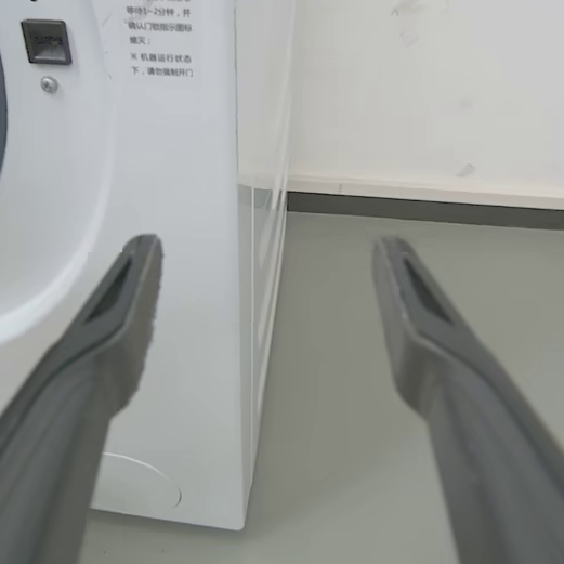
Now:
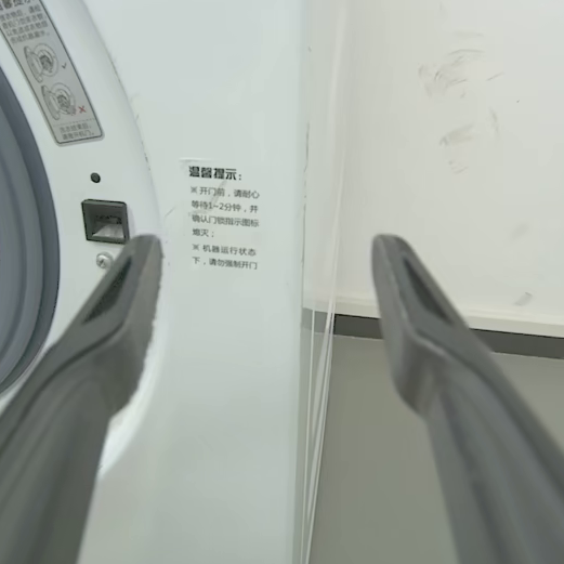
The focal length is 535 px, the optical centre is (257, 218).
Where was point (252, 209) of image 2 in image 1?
[185, 13]
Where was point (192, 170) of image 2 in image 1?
out of view
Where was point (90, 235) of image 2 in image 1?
[32, 57]
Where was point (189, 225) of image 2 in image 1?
[126, 33]
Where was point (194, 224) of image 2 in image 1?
[130, 32]
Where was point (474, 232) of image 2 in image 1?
[421, 105]
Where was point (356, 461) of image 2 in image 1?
[307, 318]
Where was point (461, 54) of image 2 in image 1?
out of view
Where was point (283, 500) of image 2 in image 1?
[229, 307]
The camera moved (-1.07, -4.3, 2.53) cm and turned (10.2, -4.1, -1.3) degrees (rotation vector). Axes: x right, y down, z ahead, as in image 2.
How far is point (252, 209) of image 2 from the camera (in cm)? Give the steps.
Same point in image 1: (185, 13)
Lens distortion: small
Without the rotation = (185, 13) rotated by (-10.2, 4.1, 1.3) degrees = (230, 116)
Disparity in y = 116 - 209 = -93 px
Pixels from centre = 116 - 218 = -102 px
Depth = (focal length * move down - pixels from centre * move ahead) / disparity = (535 * (-4.3) - (-102) * 2.53) / (-93) = (-2300.5 - (-258.06)) / (-93) = -2042.44 / (-93) = 22.0 cm
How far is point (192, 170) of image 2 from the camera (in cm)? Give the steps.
Same point in image 1: out of view, so can't triangulate
Depth by eye ≈ 22.0 cm
